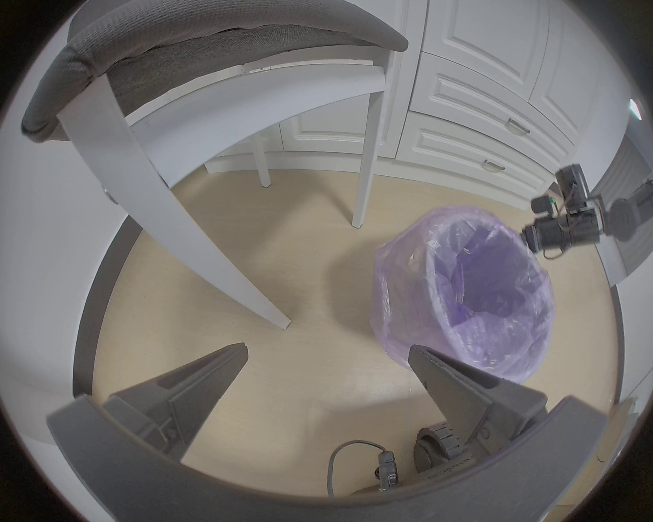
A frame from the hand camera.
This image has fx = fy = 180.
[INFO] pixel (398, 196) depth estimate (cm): 57.5
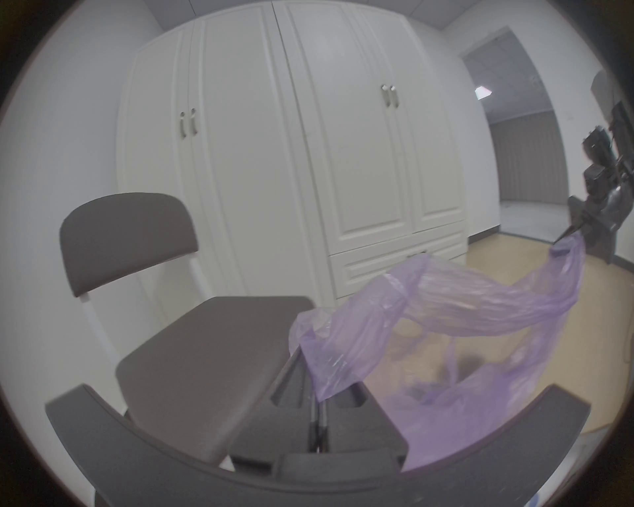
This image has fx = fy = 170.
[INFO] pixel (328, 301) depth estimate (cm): 68.5
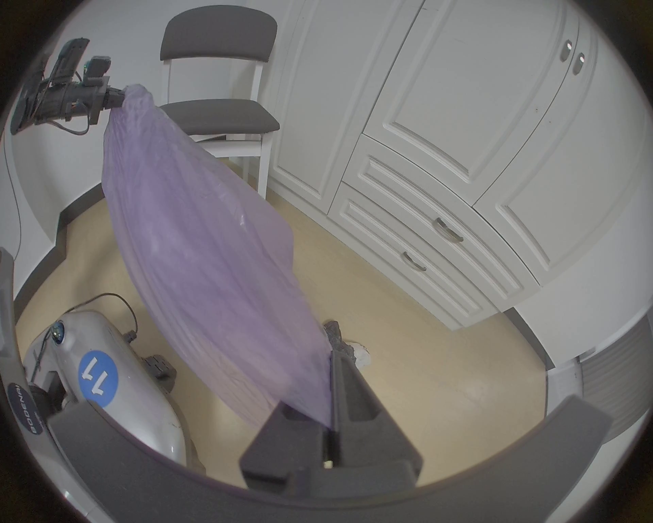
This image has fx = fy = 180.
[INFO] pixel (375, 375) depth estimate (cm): 50.5
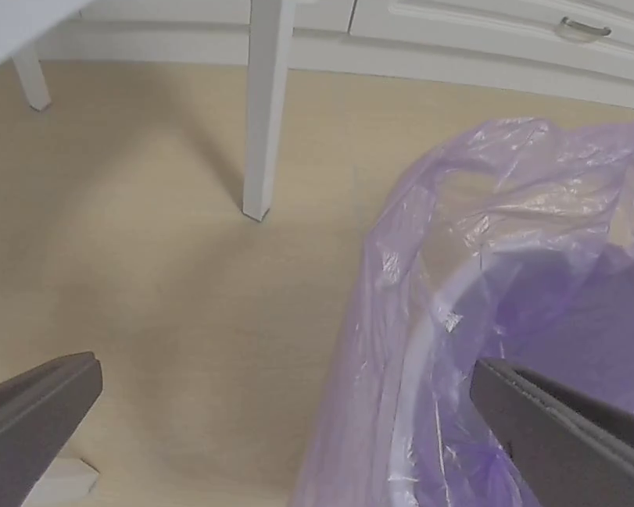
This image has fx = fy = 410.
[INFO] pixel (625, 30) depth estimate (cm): 53.7
